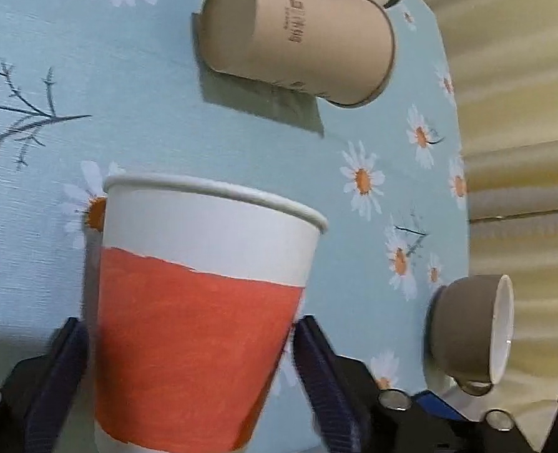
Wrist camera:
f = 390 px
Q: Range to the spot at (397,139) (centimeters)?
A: Its depth is about 31.9 centimeters.
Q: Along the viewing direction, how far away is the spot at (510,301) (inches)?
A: Roughly 13.3 inches from the viewpoint.
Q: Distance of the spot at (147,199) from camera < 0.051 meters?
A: no
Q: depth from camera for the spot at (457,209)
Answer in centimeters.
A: It's roughly 41.5 centimeters from the lens.
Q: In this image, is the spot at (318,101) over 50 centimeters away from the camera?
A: no
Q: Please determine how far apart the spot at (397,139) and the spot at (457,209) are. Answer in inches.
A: About 6.0 inches, straight-line.
